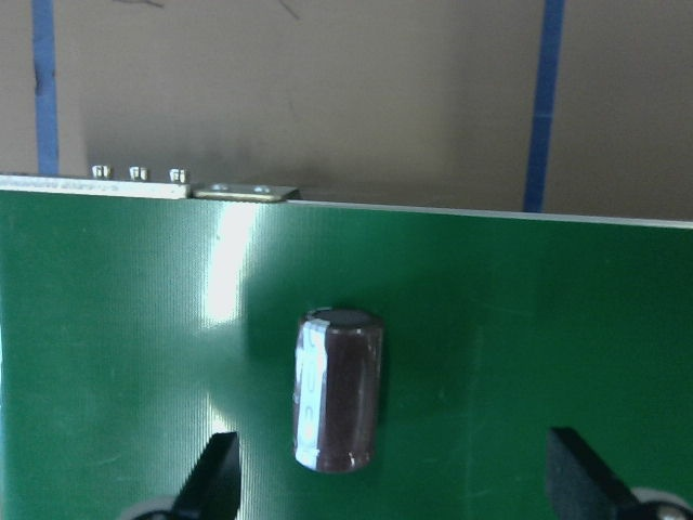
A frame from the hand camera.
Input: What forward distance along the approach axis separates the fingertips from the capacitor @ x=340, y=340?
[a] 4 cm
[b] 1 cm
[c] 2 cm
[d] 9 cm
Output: [c]
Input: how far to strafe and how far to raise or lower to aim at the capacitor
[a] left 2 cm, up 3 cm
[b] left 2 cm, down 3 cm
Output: [a]
